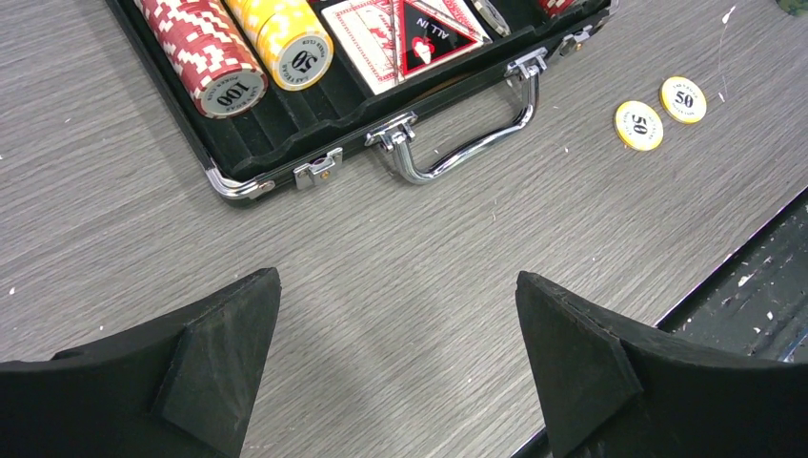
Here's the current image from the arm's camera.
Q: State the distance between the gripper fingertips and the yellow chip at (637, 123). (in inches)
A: Approximately 10.0 inches.
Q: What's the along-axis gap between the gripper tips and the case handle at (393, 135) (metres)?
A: Approximately 0.104 metres.
